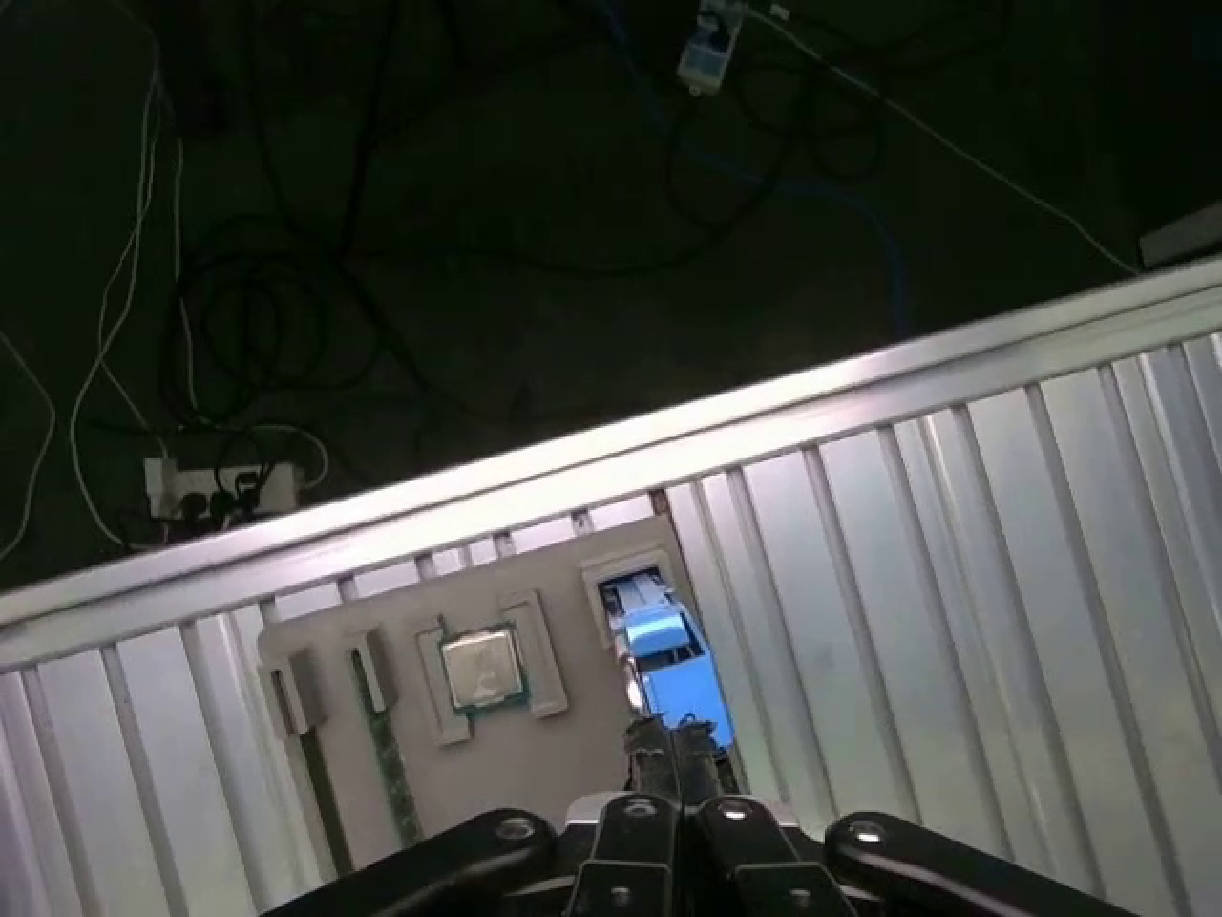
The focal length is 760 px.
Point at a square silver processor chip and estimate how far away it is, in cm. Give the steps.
Location: (482, 660)
Opposite edges: (474, 632), (490, 705)
Apparent size = sqrt((490 - 474)^2 + (705 - 632)^2) = 75 px
Real size: about 3.5 cm
Depth = focal length * real size / apparent size = 760 * 3.5 / 75 = 35.5 cm
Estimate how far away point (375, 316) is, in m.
1.18
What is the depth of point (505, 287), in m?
1.19
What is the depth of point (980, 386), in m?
0.38
